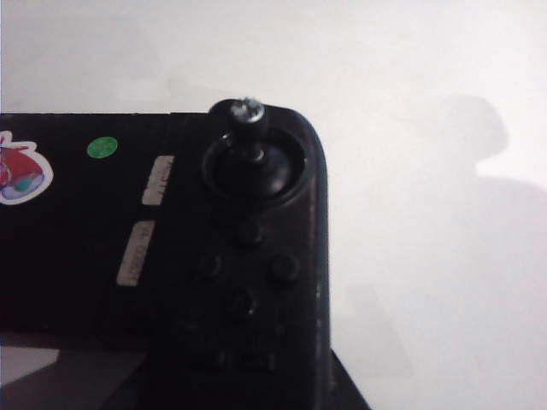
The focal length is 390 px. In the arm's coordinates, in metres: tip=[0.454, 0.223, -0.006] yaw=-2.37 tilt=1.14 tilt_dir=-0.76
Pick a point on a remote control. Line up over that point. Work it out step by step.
Remote control: pixel (171, 257)
Spot straight below the gripper: (242, 354)
Offset right in the picture ≈ -0.017 m
Offset up in the picture ≈ 0.019 m
Picture right, in the arm's axes = (cos(yaw), sin(yaw)) = (cos(-2.37), sin(-2.37)) = (-0.717, -0.697)
Picture up, in the arm's axes = (-sin(yaw), cos(yaw)) = (0.697, -0.717)
Move = offset right · picture right + offset up · picture up = -0.017 · (-0.717, -0.697) + 0.019 · (0.697, -0.717) = (0.025, -0.002) m
Target = tip + move = (0.454, 0.223) + (0.025, -0.002) = (0.479, 0.221) m
Distance to move = √(0.025² + (-0.002)²) = 0.025 m
Lined up before the move (within 0.02 m)? 0.025 ≥ 0.02, so no
